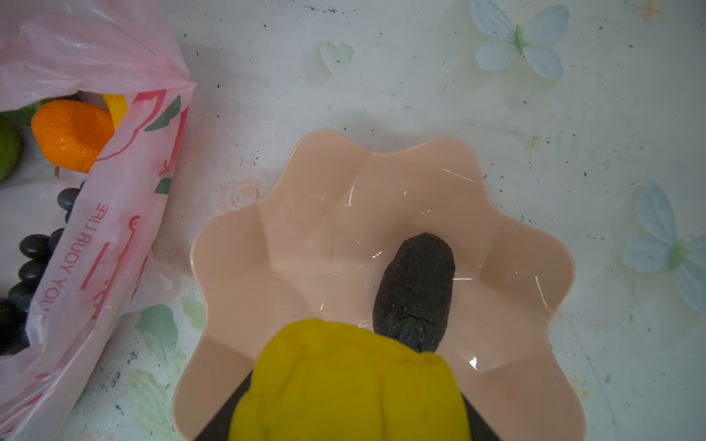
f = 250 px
| deeper of pixel (367, 232) and pixel (304, 26) | pixel (304, 26) |
| pixel (412, 177) vs pixel (321, 85) nearer | pixel (412, 177) |
| pixel (280, 258) distance from lens | 20 centimetres |
| direct distance pixel (574, 52)–pixel (412, 177) | 24 centimetres |
| pixel (574, 52) camera range | 25 centimetres |
| viewer distance to pixel (171, 244) | 22 centimetres |
| pixel (367, 232) to pixel (171, 244) straight line | 17 centimetres |
